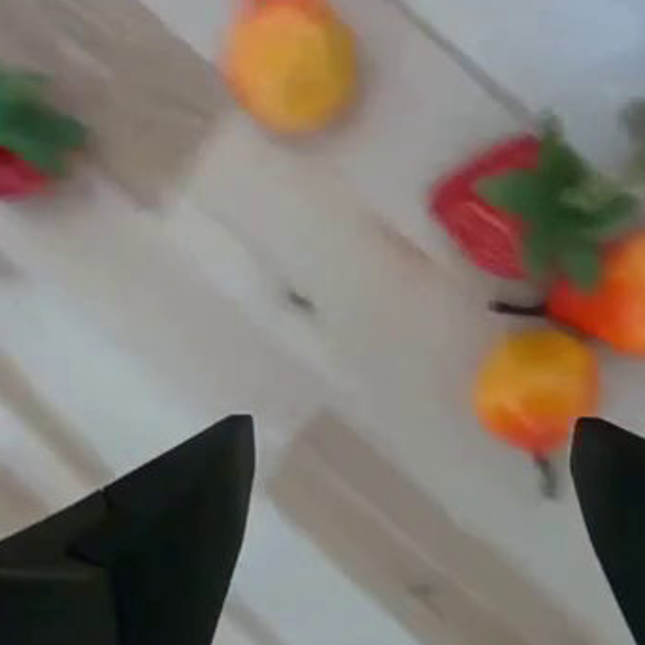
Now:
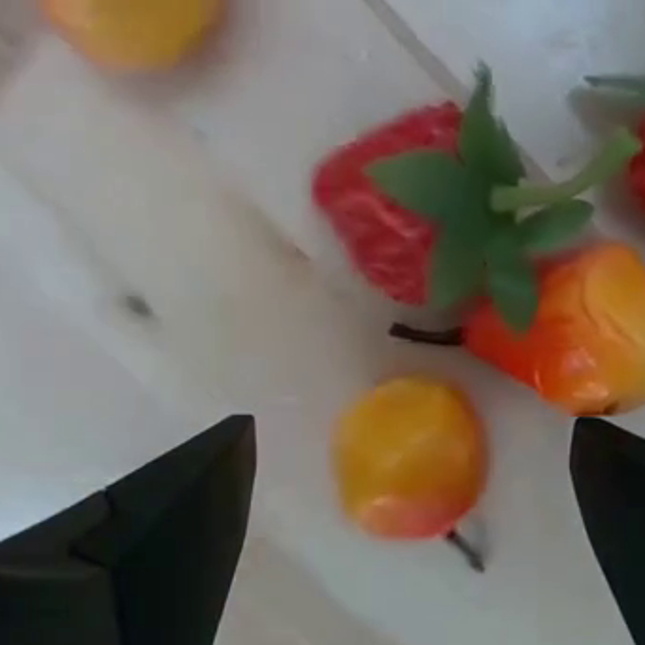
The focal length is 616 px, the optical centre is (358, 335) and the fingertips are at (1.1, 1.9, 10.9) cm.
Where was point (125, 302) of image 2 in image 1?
[292, 301]
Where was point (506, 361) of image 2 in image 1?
[581, 321]
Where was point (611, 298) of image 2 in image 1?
out of view
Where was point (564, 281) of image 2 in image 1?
[620, 258]
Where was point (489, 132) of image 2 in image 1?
[557, 152]
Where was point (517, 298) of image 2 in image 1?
[585, 273]
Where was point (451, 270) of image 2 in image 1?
[537, 253]
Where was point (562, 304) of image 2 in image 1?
[620, 275]
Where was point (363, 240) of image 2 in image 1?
[470, 236]
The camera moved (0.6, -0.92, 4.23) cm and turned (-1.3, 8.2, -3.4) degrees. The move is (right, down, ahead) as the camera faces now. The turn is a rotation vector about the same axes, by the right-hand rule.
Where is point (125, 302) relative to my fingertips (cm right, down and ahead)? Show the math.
Same point in image 1: (292, 301)
Lens distortion: small
Corrected for the turn = (292, 301) rotated by (1.3, -8.2, 3.4) degrees = (203, 279)
Disparity in x = 203 − 125 = 78 px
Pixels from centre = 203 − 358 = -155 px
Depth = (focal length × move right − pixels from centre × move ahead) / disparity = (616 × 0.6 − (-155) × 4.23) / 78 = (369.6 − (-655.65)) / 78 = 1025.25 / 78 = 13.1 cm
Right of the camera = (x − centre x) × depth / focal length = (125 − 358) × 13.1 / 616 = -5.0 cm
Down from the camera = (y − centre y) × depth / focal length = (302 − 335) × 13.1 / 616 = -0.7 cm
From the fingertips = (right, down, depth) − fingertips = (-5.0, -0.7, 13.1) − (1.1, 1.9, 10.9) = (-6.1, -2.6, 2.2) cm
Would the fingertips close on that exact spot? no
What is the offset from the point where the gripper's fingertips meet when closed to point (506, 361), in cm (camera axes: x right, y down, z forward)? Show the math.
Same point in image 1: (581, 321)
Lens distortion: small
Corrected for the turn = (581, 321) rotated by (1.3, -8.2, 3.4) degrees = (487, 318)
Disparity in y = 318 − 361 = -43 px
Pixels from centre = 318 − 335 = -17 px
Depth = (focal length × move down − pixels from centre × move ahead) / disparity = (616 × (-0.92) − (-17) × 4.23) / (-43) = (-566.72 − (-71.91)) / (-43) = -494.81 / (-43) = 11.5 cm
Right of the camera = (x − centre x) × depth / focal length = (506 − 358) × 11.5 / 616 = 2.8 cm
Down from the camera = (y − centre y) × depth / focal length = (361 − 335) × 11.5 / 616 = 0.5 cm
From the fingertips = (right, down, depth) − fingertips = (2.8, 0.5, 11.5) − (1.1, 1.9, 10.9) = (1.7, -1.4, 0.6) cm
Would the fingertips close on that exact spot? maybe
